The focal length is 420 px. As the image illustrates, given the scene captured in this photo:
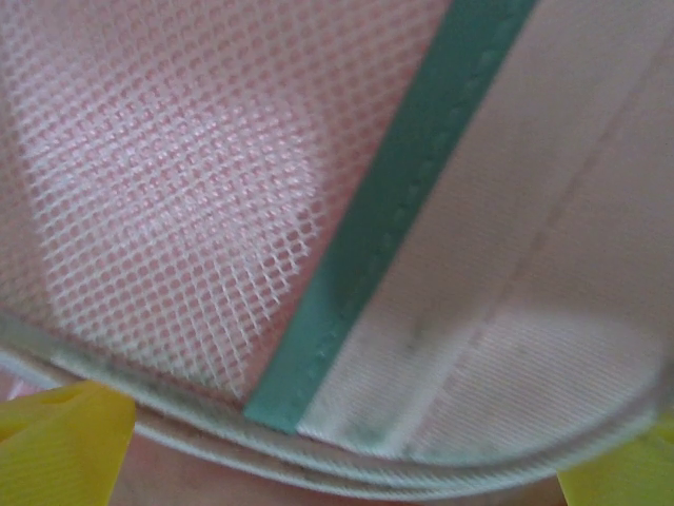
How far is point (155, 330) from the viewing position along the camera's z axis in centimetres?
9.2

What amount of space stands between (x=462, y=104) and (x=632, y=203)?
39mm

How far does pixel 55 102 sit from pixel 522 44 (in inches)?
3.56

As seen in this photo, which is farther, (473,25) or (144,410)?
(144,410)

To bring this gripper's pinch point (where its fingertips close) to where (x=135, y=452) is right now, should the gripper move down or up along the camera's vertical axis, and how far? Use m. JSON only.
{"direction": "down", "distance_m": 0.027}

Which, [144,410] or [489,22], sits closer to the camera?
[489,22]

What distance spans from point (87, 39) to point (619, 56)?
100 mm

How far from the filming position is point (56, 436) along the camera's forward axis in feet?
0.233

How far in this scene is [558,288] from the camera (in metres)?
0.085

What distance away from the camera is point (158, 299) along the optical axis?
91 mm

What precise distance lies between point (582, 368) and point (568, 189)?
0.038m

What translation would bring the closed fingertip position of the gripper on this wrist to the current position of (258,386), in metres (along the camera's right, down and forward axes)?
(-0.019, -0.003, 0.001)

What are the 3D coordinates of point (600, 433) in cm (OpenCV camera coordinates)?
(5.2, 3.6, 8.1)

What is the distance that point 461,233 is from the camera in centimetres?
8.4

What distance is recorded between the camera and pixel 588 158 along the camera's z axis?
80 millimetres

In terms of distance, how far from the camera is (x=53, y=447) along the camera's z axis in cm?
7.0

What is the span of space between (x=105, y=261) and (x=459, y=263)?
75 millimetres

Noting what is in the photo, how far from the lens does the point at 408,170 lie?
8.2 centimetres

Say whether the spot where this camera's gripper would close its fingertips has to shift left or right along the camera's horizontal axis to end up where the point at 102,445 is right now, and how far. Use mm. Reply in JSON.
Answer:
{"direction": "left", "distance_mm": 49}

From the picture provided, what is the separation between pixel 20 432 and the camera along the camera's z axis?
68 millimetres

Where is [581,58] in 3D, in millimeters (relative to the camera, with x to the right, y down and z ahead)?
(45, -36, 75)

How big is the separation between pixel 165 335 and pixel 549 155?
0.291 feet

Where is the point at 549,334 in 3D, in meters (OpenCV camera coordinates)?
(0.045, 0.017, 0.087)

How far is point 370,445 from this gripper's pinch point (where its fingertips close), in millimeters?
13
